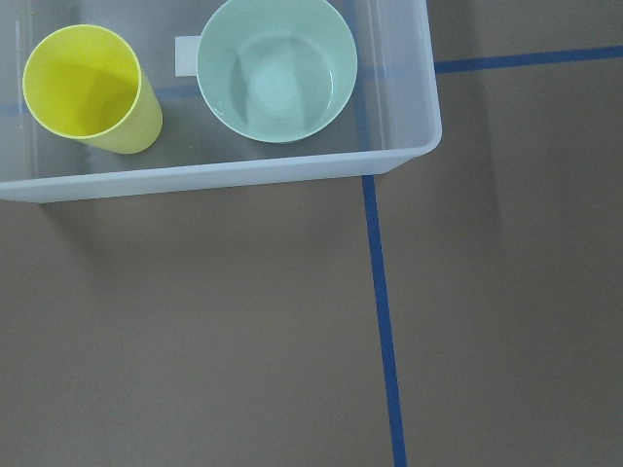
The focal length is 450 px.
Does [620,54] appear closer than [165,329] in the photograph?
No

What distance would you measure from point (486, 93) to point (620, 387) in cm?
26.6

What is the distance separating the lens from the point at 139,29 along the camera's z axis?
1.261ft

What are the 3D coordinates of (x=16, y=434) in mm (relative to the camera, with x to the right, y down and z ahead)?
(-235, 157, 356)

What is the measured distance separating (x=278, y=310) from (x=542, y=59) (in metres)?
0.309

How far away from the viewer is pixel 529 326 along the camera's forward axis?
0.370 metres

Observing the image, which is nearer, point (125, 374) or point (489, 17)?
point (125, 374)

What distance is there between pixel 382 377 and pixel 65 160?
0.315m

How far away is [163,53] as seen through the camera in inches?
15.09

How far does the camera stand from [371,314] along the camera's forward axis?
368 mm

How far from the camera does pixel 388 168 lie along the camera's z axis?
0.342 metres

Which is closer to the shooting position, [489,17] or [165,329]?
[165,329]

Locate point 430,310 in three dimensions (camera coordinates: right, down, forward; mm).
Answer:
(97, 61, 370)

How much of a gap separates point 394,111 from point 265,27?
129mm

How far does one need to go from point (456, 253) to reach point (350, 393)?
143 millimetres

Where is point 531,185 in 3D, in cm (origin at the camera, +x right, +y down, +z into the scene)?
(18.3, -4.3, 37.8)

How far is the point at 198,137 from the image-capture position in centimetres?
37.8

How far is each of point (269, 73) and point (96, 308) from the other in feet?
0.785

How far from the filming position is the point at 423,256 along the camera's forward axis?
373mm

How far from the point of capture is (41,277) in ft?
1.201

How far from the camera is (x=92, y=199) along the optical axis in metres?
0.372
